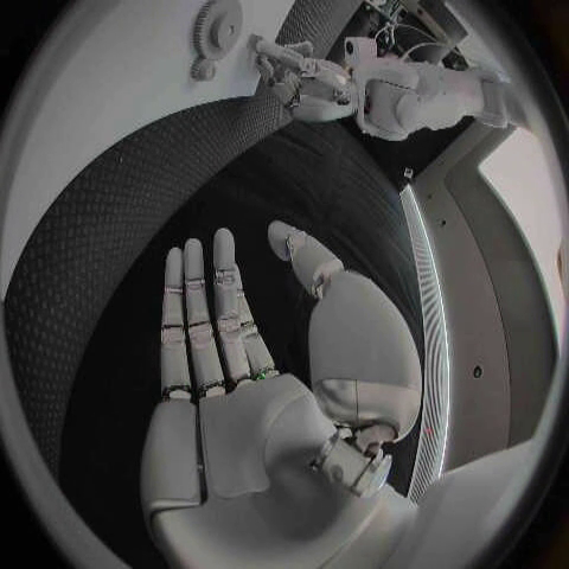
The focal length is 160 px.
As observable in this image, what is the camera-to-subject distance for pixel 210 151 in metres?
0.22

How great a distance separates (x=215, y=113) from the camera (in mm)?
171

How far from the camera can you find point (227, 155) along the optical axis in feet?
0.94

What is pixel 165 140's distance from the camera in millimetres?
126

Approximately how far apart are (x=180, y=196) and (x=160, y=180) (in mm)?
66

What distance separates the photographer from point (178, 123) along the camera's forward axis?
12.8 centimetres

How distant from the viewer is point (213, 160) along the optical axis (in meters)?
0.25

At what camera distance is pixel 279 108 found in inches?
14.09

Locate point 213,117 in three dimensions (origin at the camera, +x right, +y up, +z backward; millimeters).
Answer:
(-98, 199, -176)

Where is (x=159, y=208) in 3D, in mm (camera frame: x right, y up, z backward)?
(-174, 89, -183)

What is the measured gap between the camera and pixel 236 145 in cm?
29.5

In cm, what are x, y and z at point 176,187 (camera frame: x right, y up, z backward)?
(-15.8, 11.8, -19.6)

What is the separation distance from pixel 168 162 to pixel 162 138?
0.117 ft

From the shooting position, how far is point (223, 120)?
0.20 meters
